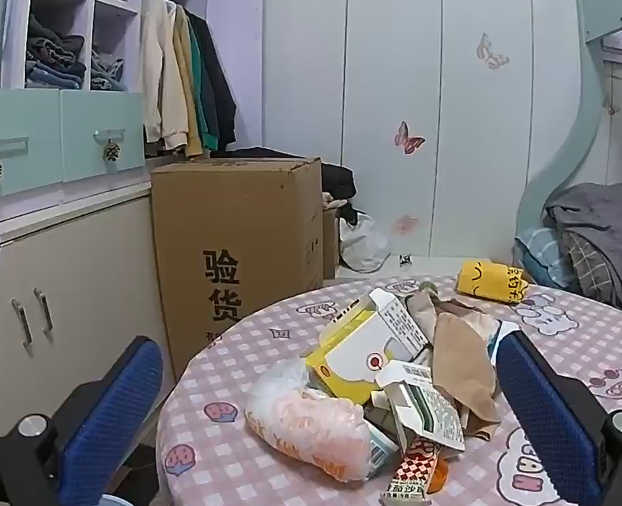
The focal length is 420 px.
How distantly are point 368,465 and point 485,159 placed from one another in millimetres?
1593

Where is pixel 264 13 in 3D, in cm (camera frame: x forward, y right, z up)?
(158.1, -21.1, 103.2)

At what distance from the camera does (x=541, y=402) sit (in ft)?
0.27

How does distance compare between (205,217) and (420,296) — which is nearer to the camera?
(420,296)

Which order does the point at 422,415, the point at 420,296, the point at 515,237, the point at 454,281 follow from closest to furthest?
the point at 422,415
the point at 420,296
the point at 454,281
the point at 515,237

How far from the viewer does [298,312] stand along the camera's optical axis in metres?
0.53

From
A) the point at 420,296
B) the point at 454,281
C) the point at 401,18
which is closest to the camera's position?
the point at 420,296

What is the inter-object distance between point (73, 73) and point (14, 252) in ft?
1.71

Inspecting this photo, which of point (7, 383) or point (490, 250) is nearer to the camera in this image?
point (7, 383)

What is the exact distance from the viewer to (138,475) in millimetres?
1034

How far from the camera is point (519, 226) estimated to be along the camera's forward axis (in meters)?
1.61

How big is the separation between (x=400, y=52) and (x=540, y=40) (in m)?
0.62

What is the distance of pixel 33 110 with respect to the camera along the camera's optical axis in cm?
78.0

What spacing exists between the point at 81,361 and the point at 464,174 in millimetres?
1532

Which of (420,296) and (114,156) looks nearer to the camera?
(420,296)

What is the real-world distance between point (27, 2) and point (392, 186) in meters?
1.48

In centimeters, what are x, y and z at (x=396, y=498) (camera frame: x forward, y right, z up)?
(22.7, 5.2, -15.7)

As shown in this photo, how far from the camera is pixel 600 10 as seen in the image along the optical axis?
110.0 cm

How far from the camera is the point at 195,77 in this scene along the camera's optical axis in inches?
50.66

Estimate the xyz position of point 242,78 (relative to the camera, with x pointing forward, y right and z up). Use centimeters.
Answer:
(162.1, -29.4, 72.6)

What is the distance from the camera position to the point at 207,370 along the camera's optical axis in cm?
39.8

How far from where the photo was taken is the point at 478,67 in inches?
58.23

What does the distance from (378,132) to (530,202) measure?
714 mm
